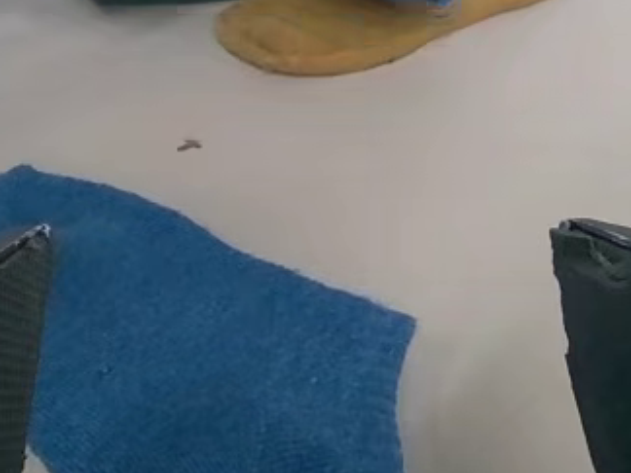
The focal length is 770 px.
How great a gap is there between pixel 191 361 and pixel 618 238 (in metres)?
0.119

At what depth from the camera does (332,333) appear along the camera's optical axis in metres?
0.196

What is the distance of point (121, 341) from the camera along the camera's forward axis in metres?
0.191

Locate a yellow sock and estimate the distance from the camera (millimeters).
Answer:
(337, 24), 309 millimeters

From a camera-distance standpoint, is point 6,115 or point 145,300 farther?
point 6,115

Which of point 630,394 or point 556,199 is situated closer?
point 630,394

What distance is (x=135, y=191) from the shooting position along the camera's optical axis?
0.241m

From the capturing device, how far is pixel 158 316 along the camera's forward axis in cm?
19.8

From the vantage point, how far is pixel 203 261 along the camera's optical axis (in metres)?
0.211

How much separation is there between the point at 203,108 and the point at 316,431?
141 mm

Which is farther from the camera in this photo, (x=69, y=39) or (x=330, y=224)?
(x=69, y=39)

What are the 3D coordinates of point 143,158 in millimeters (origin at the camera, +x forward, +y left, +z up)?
(253, 58, 26)

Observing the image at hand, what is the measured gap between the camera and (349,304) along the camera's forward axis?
203mm

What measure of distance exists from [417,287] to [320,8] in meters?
0.149

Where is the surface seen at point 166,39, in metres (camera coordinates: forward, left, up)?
(0.308, 0.061, 0.081)

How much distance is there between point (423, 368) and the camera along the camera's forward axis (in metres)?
0.197

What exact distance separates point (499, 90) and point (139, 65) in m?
0.138

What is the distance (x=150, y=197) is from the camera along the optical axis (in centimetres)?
23.9
